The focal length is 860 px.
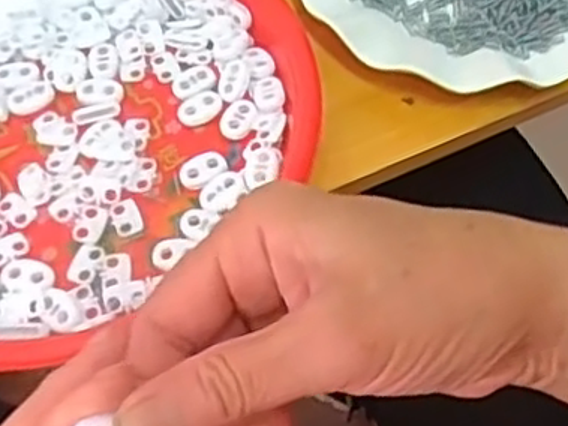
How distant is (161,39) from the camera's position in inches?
17.65

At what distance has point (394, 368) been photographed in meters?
0.216

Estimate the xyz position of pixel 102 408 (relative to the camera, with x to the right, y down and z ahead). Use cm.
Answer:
(-4.3, 4.7, 22.1)

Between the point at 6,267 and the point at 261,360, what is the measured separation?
0.691 feet

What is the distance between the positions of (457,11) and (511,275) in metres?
0.258

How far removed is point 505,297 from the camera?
0.718 ft

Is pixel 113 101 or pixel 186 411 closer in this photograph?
pixel 186 411

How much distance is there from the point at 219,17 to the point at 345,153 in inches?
3.74

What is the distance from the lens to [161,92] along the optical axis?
17.29 inches

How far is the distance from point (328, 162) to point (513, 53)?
0.359 feet

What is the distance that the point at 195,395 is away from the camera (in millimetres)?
220

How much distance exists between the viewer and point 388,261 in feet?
0.711

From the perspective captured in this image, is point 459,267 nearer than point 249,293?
Yes

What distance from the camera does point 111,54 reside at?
0.445 metres

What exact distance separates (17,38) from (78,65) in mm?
32

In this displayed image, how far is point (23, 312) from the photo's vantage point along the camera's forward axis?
1.263 ft

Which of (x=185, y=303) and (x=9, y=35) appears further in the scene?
(x=9, y=35)

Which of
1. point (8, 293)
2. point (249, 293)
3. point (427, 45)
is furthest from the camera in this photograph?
point (427, 45)

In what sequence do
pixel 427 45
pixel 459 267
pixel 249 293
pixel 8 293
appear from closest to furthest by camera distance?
pixel 459 267 < pixel 249 293 < pixel 8 293 < pixel 427 45

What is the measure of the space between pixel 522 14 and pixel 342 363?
28.0 centimetres

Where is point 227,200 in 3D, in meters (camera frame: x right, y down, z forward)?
(-0.025, -0.006, 0.404)

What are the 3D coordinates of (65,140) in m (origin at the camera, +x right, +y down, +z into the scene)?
(-0.102, -0.035, 0.425)

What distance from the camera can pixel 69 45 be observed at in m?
0.445
